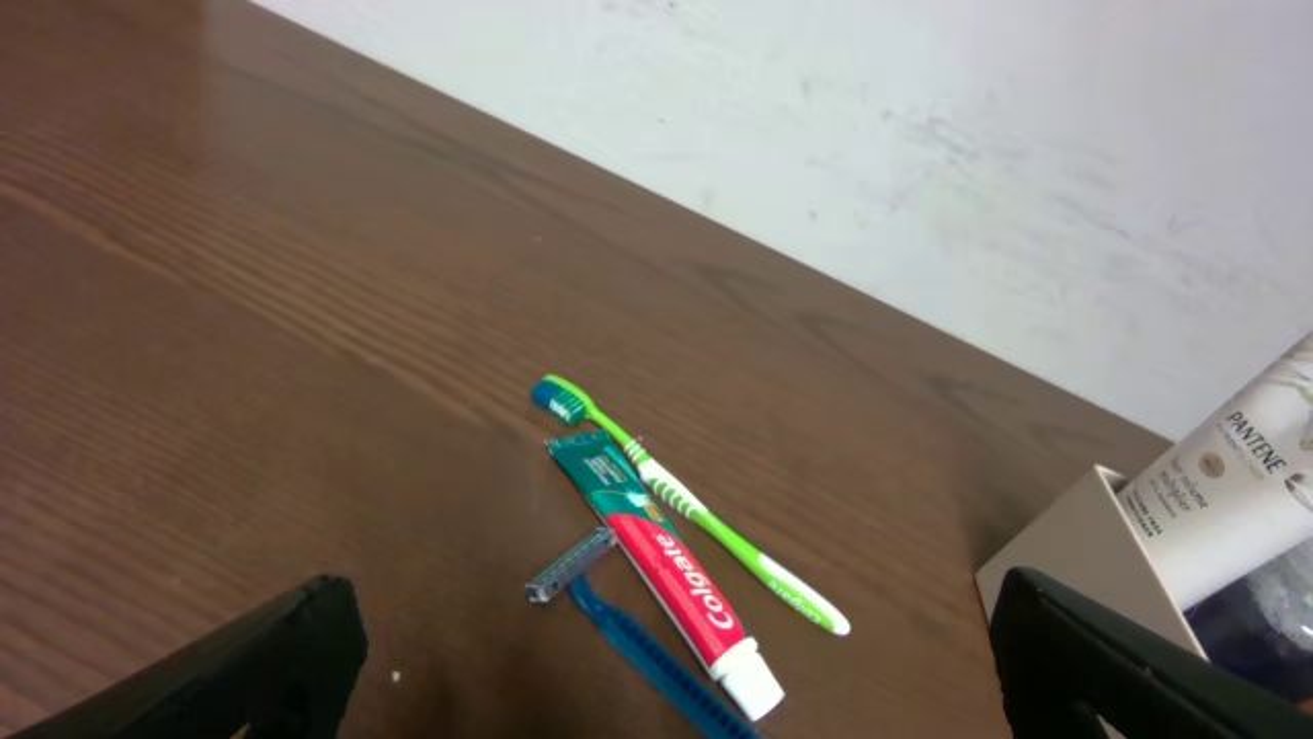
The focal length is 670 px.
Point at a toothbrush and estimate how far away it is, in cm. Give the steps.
Position in the image: (559, 397)
Edges: (541, 382), (851, 629)
Size in the image = sqrt((851 - 541)^2 + (629 - 382)^2) = 396 px
Real size ≈ 18.4 cm
Depth = focal length * real size / size in the image = 670 * 18.4 / 396 = 31.1 cm
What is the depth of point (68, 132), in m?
0.361
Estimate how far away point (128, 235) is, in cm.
32.0
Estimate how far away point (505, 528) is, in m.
0.275
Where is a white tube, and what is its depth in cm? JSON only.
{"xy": [1219, 499], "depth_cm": 25.6}
